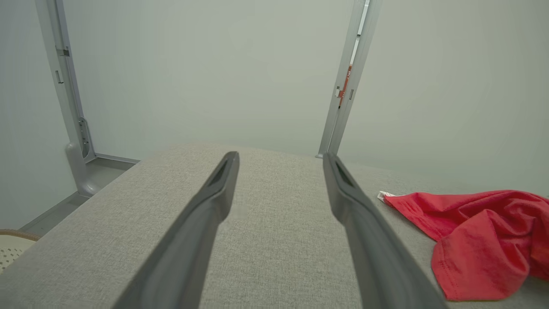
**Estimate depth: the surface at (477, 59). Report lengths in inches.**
The surface at (477, 59) has a depth from the camera of 25 in.

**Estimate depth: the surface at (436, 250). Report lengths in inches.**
The surface at (436, 250) has a depth from the camera of 11 in.

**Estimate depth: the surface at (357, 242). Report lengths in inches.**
The surface at (357, 242) has a depth from the camera of 3 in.

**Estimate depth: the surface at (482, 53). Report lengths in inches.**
The surface at (482, 53) has a depth from the camera of 25 in.

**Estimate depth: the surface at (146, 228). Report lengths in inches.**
The surface at (146, 228) has a depth from the camera of 10 in.

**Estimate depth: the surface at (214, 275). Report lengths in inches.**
The surface at (214, 275) has a depth from the camera of 9 in.

